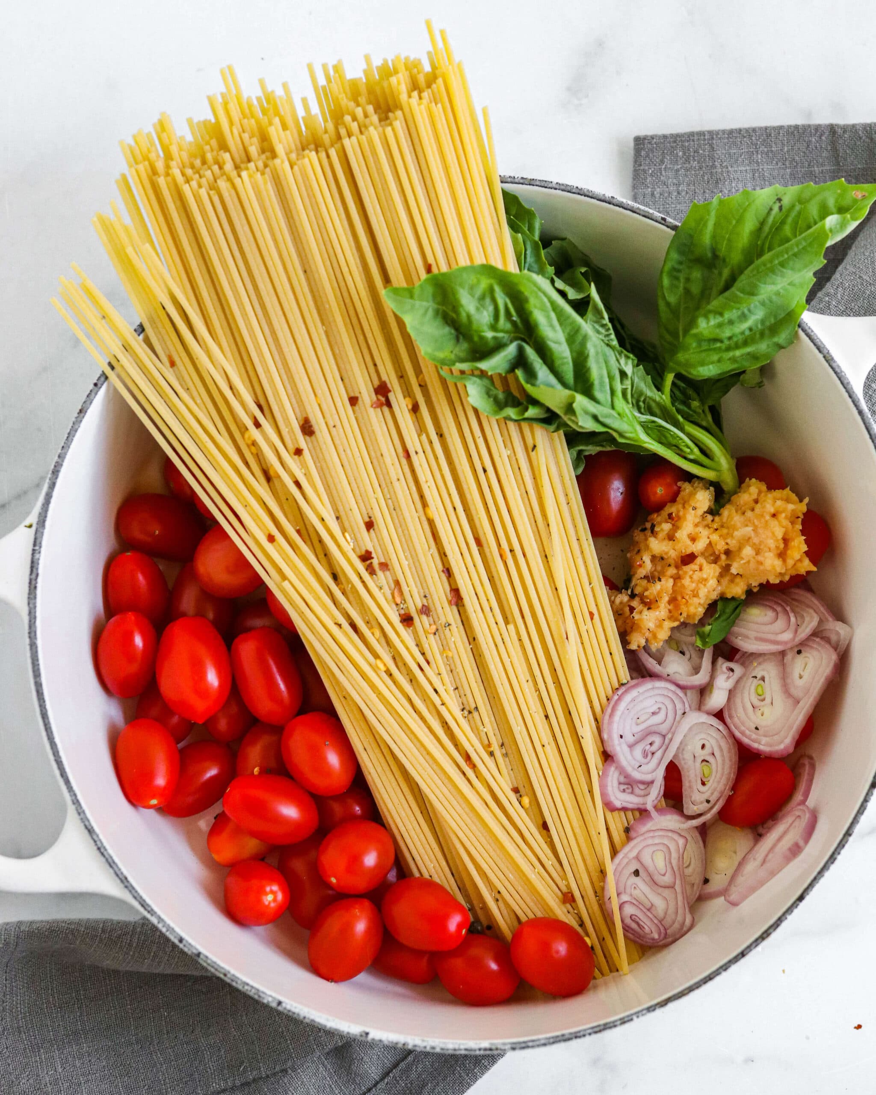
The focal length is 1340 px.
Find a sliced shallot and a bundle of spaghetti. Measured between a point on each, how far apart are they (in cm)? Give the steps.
Sliced shallot: pixel (652, 888), depth ≈ 36.1 cm
Bundle of spaghetti: pixel (380, 468), depth ≈ 35.6 cm
Gap in the image plane ≈ 13.4 cm
Depth gap = 36.1 - 35.6 = 0.5 cm
Total distance = √(gap in the image plane² + depth gap²) = √(13.4² + 0.5²) = 13.4 cm
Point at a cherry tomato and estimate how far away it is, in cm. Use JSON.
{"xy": [193, 668], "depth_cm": 36.3}
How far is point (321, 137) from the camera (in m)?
0.341
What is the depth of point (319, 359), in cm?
35.0
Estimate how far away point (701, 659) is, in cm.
38.1
